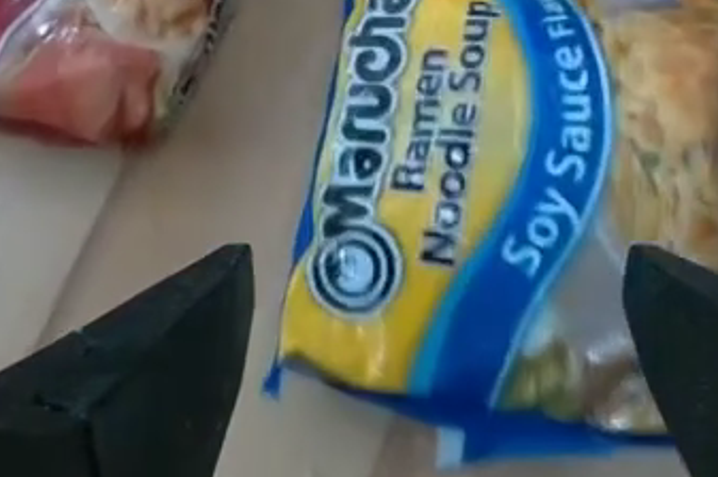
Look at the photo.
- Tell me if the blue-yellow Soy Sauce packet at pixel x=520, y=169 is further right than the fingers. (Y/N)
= Y.
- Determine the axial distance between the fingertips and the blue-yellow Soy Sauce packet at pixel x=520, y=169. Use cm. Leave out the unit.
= 5
